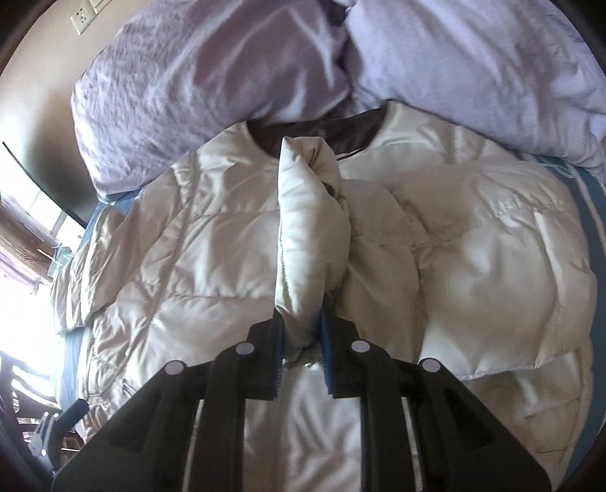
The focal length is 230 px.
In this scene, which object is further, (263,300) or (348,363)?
(263,300)

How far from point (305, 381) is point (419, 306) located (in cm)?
8.1

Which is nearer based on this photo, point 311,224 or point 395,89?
point 311,224

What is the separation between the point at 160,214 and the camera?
26.1 cm

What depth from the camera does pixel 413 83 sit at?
0.196 m

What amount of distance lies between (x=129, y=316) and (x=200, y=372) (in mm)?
195

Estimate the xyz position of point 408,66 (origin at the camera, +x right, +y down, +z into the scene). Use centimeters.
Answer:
(11.8, -19.9, 18.0)

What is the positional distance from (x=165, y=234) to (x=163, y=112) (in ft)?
0.583

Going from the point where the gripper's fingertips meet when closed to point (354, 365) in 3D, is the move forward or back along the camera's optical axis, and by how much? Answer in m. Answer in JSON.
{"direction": "back", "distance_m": 0.061}

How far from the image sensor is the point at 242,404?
0.054m

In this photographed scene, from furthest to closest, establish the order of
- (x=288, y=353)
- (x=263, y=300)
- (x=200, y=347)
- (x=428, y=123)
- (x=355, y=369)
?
(x=428, y=123) → (x=263, y=300) → (x=200, y=347) → (x=288, y=353) → (x=355, y=369)

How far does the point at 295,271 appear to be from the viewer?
105mm

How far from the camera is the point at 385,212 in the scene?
15.0cm

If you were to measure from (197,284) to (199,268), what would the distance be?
0.016 metres

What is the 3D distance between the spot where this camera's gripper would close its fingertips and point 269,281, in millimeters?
51

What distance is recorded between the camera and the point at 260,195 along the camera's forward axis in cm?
23.3

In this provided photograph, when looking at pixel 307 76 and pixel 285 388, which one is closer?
pixel 285 388

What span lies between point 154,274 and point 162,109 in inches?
8.96

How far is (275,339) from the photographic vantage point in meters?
0.081

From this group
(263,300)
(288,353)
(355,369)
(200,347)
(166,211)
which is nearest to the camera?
(355,369)

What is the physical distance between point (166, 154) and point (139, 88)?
0.127 m

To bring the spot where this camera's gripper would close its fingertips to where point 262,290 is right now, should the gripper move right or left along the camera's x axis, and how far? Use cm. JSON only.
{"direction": "left", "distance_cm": 3.1}

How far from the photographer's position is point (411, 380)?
6.1cm

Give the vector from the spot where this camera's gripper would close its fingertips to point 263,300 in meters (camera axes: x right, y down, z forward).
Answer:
(-0.029, 0.003, 0.035)

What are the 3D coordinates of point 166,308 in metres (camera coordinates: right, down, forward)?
(-0.125, 0.058, 0.182)

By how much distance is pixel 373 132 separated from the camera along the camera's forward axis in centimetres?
23.3

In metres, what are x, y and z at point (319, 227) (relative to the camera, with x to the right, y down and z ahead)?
(0.008, -0.009, 0.110)
